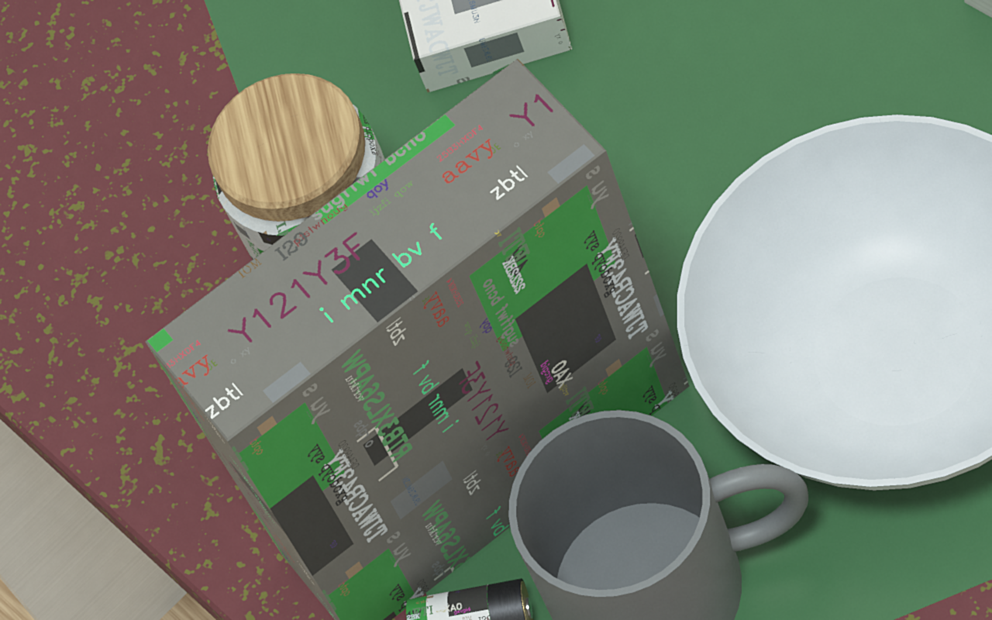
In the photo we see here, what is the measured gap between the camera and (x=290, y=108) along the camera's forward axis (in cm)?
148.5

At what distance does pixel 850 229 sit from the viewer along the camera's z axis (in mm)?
1528

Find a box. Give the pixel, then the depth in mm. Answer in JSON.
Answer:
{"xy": [425, 346], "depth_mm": 1363}

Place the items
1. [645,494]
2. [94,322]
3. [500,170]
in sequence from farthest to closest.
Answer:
[94,322] → [645,494] → [500,170]

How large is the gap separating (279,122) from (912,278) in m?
0.284

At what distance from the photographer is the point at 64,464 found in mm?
1571

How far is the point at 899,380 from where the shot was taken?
1500 mm

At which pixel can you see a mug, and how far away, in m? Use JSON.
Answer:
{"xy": [637, 521], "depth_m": 1.495}

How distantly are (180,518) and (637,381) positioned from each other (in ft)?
0.712

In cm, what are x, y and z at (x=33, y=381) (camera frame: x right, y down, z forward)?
(-21.1, 3.3, 159.5)

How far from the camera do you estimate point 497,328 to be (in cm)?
138.8

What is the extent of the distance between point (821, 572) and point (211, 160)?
31.1 centimetres

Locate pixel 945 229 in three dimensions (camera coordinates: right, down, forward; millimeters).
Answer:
(196, -35, 1519)

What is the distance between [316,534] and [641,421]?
14.0 centimetres

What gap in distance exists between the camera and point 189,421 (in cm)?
156.8

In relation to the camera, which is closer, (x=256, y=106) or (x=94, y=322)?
(x=256, y=106)

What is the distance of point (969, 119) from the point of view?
1558mm

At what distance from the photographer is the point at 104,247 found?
162.1 cm

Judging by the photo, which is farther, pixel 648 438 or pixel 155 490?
pixel 155 490
